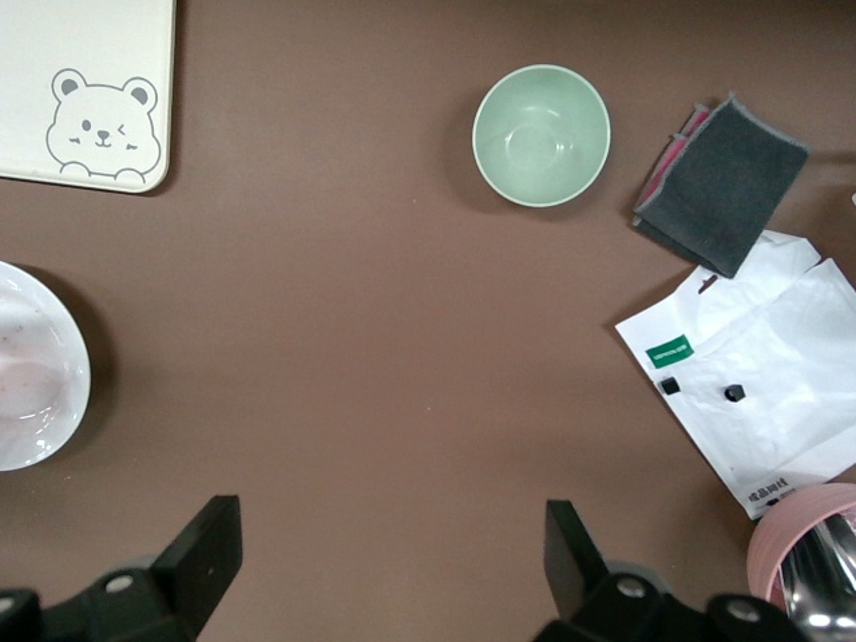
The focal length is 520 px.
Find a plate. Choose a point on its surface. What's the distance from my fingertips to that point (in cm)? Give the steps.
Where the fingertips would meet: at (397, 511), depth ~ 16.4 cm
Plate: at (46, 377), depth ~ 54.7 cm
Forward = object depth - fingertip depth = 54.7 - 16.4 = 38.3 cm
Right of the fingertips ~ -40.1 cm
Down from the fingertips ~ -0.1 cm
Distance = sqrt(forward**2 + right**2 + down**2) = sqrt(38.3**2 + (-40.1)**2 + (-0.1)**2) = 55.5 cm
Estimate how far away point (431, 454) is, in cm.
55.6
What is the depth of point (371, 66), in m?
0.499
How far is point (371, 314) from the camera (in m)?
0.535
